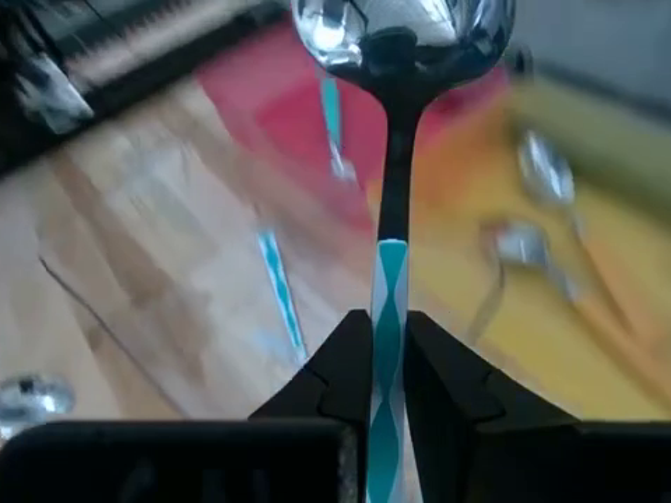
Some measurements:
1. distance camera the point at (446,67)
Use cm. Roughly is fine.
10cm from the camera.
2. how far away is the striped blue spoon at (392,266) from the camera in this shot
Use cm. Roughly is fine.
The depth is 10cm.
3. Which is nearest the camera out of the point at (329,144) and the point at (227,35)?
The point at (329,144) is closer.
